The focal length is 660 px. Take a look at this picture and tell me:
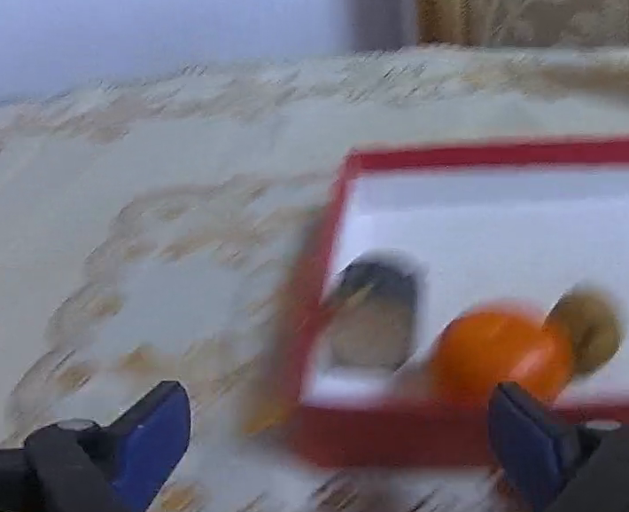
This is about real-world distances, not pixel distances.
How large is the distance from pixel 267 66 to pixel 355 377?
49.7 centimetres

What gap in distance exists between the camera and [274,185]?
401mm

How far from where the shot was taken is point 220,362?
0.257 metres

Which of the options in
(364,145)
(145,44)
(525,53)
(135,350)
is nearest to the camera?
(135,350)

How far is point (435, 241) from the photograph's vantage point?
318mm

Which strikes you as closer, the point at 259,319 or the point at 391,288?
the point at 391,288

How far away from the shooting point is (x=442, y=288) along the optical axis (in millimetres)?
283

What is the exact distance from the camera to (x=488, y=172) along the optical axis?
1.103 ft

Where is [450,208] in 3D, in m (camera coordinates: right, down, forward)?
(0.071, -0.025, 0.341)

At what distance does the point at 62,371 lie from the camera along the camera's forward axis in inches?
10.33

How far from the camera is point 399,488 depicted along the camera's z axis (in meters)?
0.195

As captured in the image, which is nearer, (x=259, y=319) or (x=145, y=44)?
(x=259, y=319)

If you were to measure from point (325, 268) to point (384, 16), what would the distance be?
31.03 inches

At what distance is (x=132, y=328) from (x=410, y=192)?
159mm

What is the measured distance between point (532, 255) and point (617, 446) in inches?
8.43

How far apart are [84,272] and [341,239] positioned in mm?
139

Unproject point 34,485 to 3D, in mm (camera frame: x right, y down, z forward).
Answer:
(-41, 34, 87)

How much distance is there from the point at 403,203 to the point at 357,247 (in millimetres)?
43

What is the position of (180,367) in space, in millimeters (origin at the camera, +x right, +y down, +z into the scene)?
(-53, 44, 256)

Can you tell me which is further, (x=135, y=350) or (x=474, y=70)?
(x=474, y=70)

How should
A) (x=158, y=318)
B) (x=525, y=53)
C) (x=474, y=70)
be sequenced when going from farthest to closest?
(x=525, y=53) → (x=474, y=70) → (x=158, y=318)

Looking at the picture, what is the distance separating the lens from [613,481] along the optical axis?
0.262 ft

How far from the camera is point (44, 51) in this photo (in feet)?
2.948
